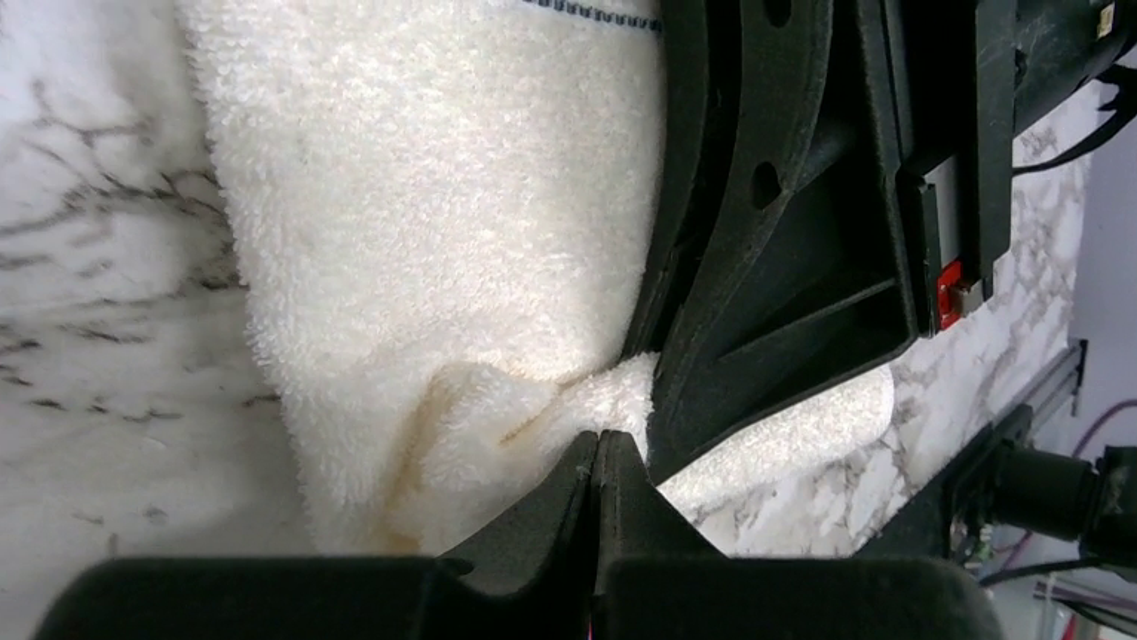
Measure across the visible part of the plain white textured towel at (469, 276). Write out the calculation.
True size ≈ 8.6 cm
Edges: (244, 276), (640, 276)
Size in pixels = 640 − 244 = 396 px
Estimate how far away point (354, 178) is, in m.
0.119
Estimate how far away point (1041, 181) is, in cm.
49.2
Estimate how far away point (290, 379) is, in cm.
11.9
